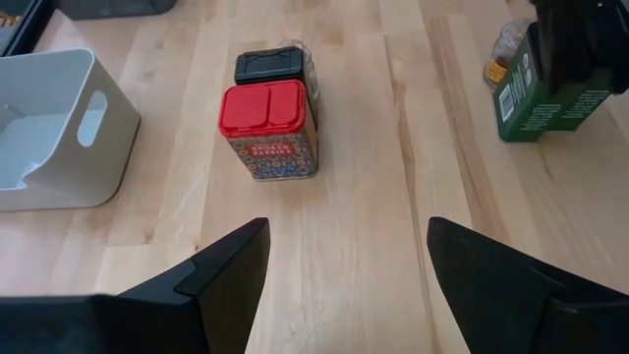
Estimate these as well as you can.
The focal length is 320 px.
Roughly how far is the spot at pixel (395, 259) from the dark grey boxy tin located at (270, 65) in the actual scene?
18.3 cm

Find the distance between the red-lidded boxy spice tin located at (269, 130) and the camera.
23.1 cm

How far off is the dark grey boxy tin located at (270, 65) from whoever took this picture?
25.4 cm

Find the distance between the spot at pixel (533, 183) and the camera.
26.4 cm

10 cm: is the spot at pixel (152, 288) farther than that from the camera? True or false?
false

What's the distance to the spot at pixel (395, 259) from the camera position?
25.2 cm

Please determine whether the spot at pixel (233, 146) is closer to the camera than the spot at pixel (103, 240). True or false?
true

